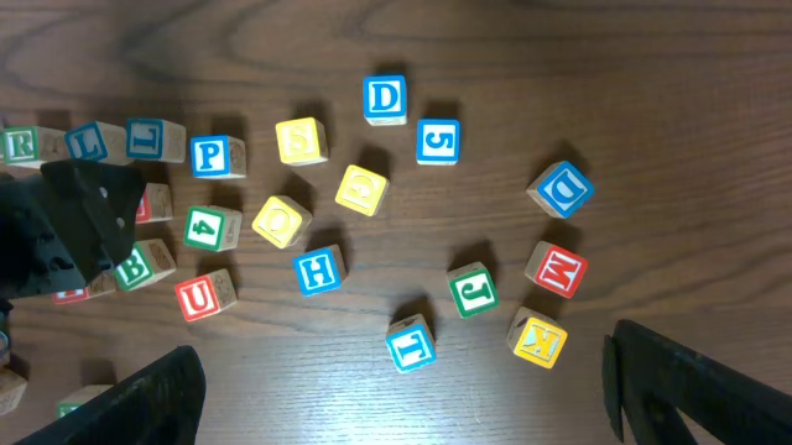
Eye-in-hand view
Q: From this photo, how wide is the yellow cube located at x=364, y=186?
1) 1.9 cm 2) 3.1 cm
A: 2
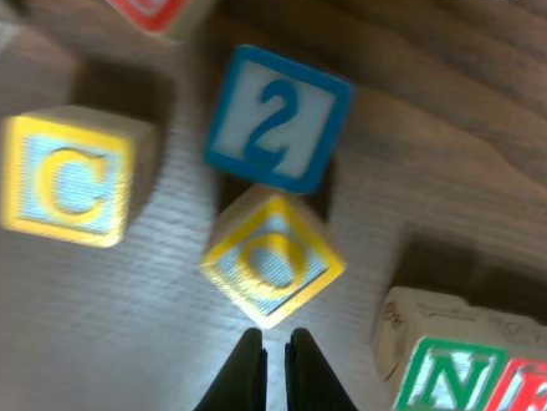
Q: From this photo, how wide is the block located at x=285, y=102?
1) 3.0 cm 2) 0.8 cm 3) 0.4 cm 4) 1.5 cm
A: 1
